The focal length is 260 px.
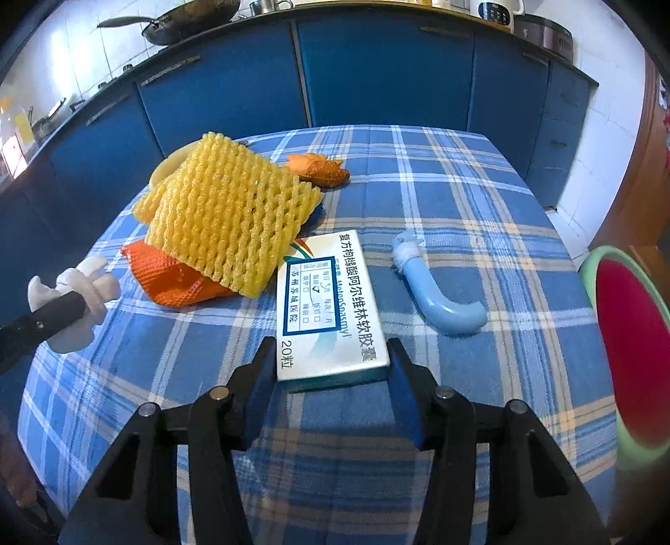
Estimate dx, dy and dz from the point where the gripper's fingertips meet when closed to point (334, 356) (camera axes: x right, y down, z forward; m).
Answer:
(-0.001, -0.002, -0.020)

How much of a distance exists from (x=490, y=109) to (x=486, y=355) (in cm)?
81.3

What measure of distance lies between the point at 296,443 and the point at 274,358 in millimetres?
43

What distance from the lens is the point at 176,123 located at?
0.443 m

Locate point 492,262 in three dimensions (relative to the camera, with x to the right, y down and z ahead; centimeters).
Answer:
(11.0, -1.0, 15.4)

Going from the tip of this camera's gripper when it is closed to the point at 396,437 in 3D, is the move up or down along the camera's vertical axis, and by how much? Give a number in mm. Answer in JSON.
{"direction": "down", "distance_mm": 37}

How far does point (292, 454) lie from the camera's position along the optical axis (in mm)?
98

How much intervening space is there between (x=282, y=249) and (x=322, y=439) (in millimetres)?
103

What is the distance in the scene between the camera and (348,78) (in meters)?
0.463

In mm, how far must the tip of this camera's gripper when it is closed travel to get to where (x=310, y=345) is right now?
20

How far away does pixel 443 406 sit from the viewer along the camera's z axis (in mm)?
69

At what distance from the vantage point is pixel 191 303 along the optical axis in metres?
0.153

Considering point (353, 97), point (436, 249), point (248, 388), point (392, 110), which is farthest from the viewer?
point (392, 110)

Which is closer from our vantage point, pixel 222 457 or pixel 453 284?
pixel 222 457

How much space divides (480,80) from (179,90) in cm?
78.4

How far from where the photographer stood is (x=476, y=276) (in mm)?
148

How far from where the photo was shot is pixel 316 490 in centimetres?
8.6

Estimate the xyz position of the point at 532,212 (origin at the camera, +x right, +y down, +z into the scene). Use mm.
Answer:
(189, -62, 183)

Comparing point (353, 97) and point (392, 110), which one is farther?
point (392, 110)

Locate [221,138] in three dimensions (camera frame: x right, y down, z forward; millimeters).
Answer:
(-66, -82, 126)

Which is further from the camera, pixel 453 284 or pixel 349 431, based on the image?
pixel 453 284

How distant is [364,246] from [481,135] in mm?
321

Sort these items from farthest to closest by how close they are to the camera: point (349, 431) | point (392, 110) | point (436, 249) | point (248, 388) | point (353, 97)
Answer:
1. point (392, 110)
2. point (353, 97)
3. point (436, 249)
4. point (349, 431)
5. point (248, 388)

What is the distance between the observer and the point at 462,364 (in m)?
0.116

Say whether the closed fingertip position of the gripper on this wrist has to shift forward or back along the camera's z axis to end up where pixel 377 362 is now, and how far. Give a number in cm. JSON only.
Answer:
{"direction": "back", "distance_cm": 2.4}

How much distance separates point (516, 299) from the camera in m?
0.133
